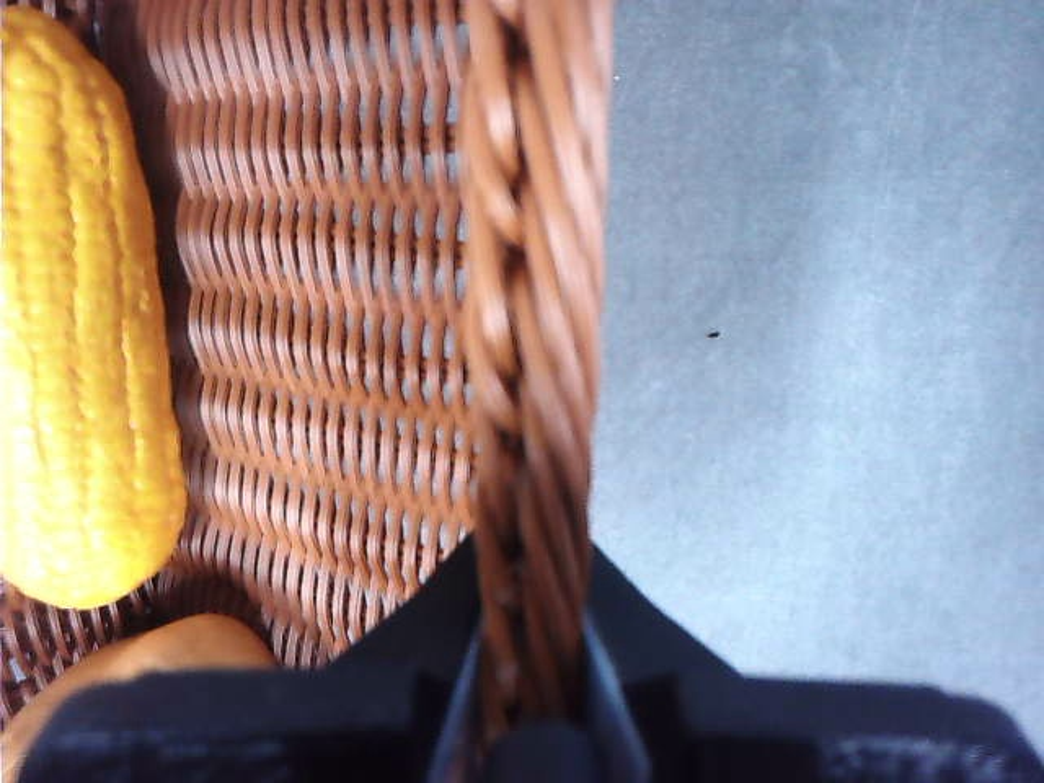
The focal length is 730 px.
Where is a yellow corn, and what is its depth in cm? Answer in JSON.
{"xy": [84, 328], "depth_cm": 18.6}
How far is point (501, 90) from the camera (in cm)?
8.3
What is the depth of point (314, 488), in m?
0.189
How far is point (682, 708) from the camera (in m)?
0.056
